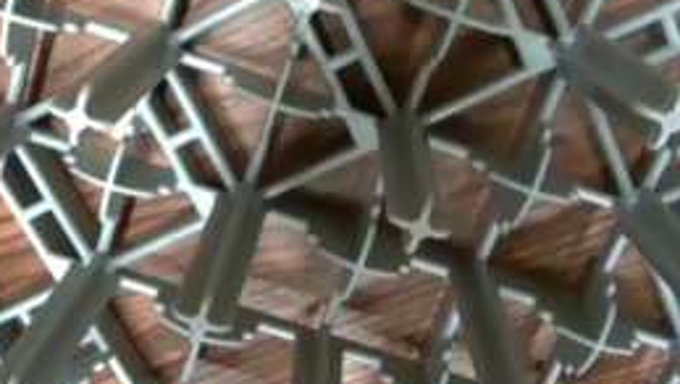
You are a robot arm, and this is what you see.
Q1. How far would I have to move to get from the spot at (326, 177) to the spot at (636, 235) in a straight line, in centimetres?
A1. 9.1 centimetres

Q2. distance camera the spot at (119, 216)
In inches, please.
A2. 10.2 inches

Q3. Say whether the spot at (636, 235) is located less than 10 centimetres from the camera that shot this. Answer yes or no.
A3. No

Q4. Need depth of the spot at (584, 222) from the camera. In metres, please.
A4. 0.265 metres

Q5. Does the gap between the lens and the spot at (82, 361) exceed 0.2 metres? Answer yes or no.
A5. Yes

